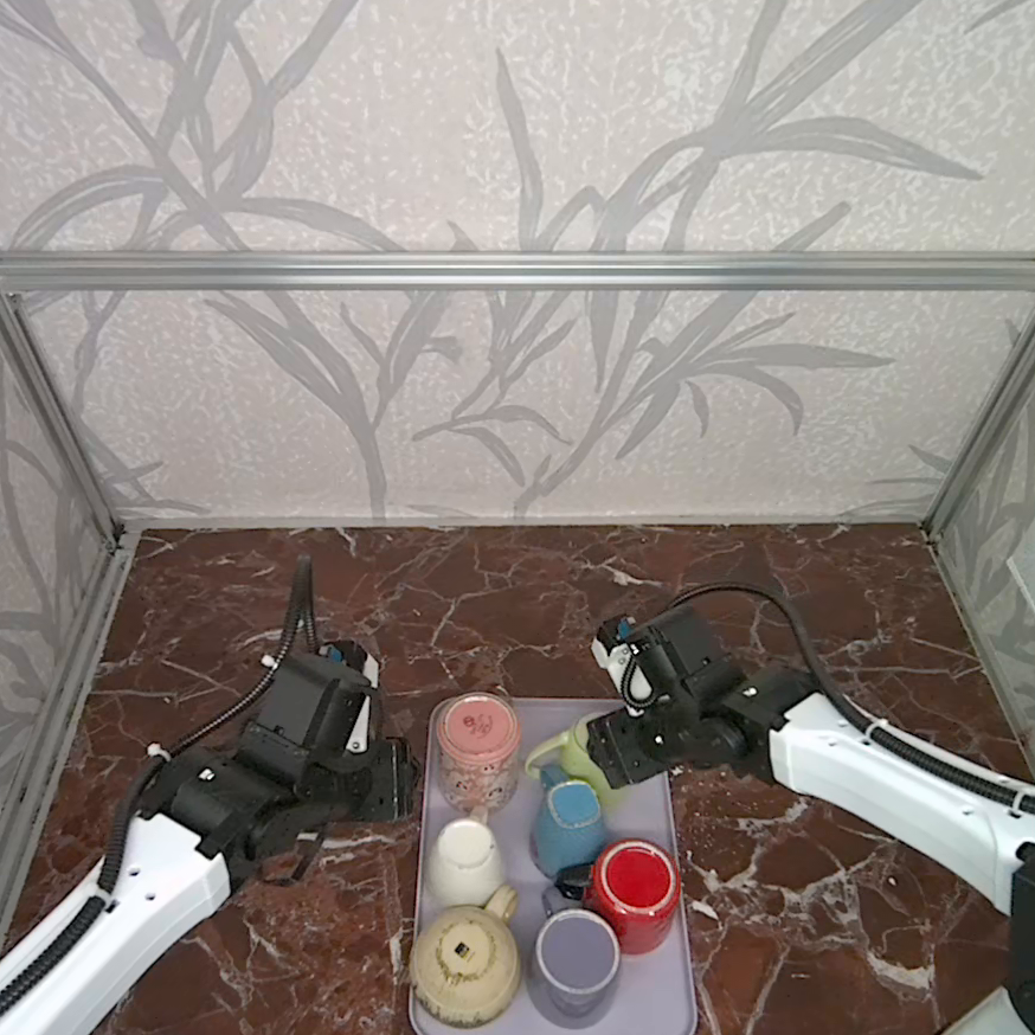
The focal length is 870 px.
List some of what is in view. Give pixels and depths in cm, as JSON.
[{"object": "beige stoneware mug", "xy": [465, 959], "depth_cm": 77.3}, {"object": "lavender mug", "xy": [578, 952], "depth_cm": 77.9}, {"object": "white mug", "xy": [465, 862], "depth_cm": 81.5}, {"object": "red mug", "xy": [635, 886], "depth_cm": 82.5}]
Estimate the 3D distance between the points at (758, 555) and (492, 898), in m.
0.634
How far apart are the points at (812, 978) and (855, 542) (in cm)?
63.0
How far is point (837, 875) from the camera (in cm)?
91.8
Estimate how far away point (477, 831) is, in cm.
83.8
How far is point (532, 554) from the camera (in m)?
1.210
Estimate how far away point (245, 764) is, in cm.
59.7
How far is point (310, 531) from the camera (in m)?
1.246
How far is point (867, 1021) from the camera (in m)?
0.827
